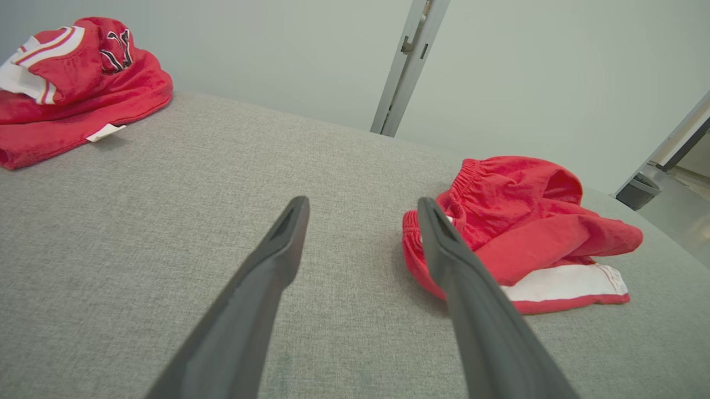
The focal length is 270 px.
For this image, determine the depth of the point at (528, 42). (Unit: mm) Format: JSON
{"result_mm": 661}
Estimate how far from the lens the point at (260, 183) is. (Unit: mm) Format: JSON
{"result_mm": 260}
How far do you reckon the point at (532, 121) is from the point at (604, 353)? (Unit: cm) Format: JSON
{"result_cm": 74.0}
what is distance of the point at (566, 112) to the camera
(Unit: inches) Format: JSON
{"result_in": 30.8}
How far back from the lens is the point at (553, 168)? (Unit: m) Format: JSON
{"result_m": 0.295}
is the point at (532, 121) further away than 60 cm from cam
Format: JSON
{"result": true}
